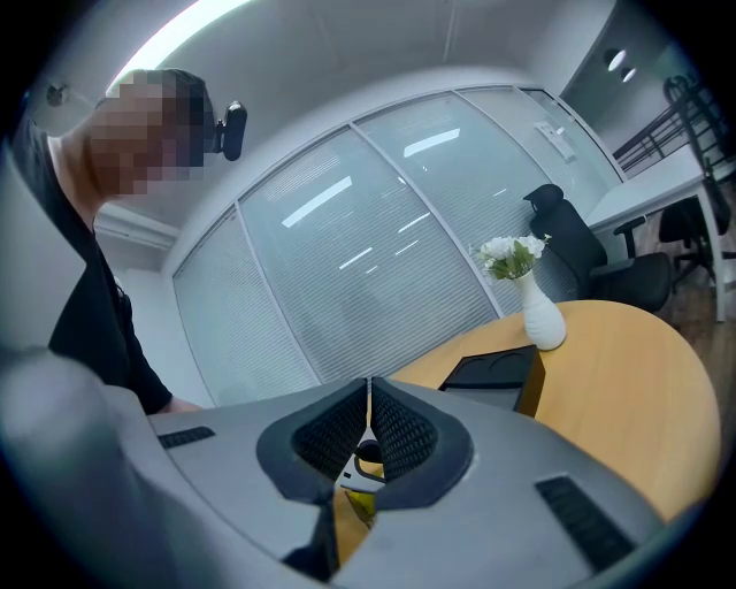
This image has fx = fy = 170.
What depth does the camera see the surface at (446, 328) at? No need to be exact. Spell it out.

eighty-nine centimetres

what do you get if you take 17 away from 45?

28

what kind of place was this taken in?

an office with glass partitions

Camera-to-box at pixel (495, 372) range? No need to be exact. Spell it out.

thirty centimetres

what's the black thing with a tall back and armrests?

an office chair

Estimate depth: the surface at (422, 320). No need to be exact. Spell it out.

ninety-one centimetres

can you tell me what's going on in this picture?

a gripper is held over a rounded wooden table with a vase of flowers and a black box on it, while a person in a dark top stands to the left in an office.

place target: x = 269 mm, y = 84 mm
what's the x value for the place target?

the x value for the place target is 269 mm.

